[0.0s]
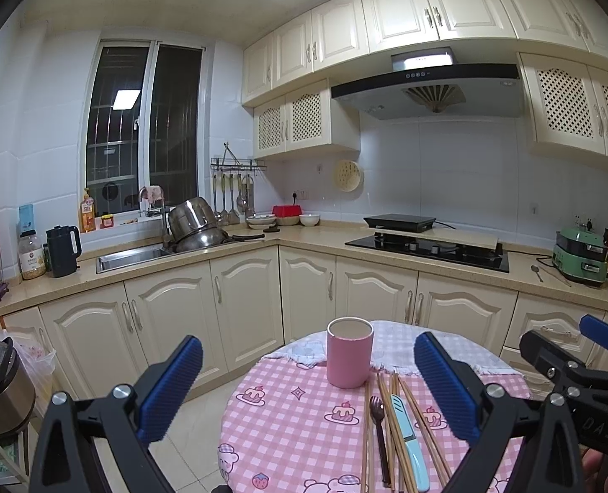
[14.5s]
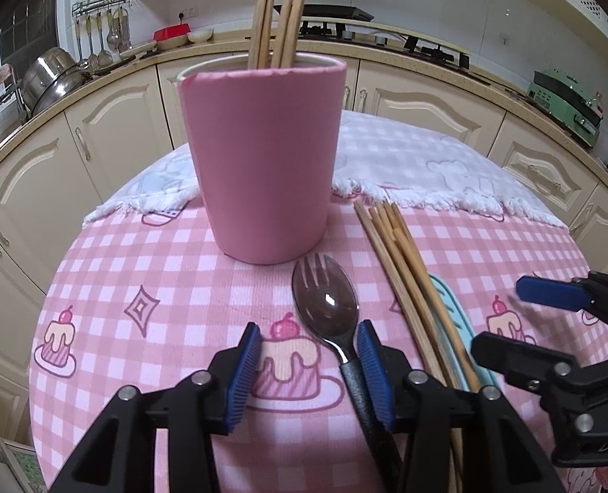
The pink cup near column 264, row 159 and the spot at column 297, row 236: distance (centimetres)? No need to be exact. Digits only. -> 5
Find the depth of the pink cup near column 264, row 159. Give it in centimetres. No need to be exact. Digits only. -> 10
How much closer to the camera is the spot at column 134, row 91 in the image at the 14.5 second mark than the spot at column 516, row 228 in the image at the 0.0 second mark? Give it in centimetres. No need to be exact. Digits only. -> 32
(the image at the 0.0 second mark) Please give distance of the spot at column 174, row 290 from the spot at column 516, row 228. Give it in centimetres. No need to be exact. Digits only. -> 175
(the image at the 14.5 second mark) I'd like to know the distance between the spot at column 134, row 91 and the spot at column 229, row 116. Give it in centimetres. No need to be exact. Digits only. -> 106
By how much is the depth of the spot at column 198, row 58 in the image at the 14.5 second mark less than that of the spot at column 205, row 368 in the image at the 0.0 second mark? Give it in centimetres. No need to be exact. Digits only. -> 51
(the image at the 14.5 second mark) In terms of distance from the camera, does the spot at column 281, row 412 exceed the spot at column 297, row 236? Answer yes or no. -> No
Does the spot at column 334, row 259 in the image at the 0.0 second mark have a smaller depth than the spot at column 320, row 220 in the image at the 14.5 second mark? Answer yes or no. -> No
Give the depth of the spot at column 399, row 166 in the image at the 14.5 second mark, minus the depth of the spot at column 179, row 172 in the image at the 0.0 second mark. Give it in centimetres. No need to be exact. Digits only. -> -138
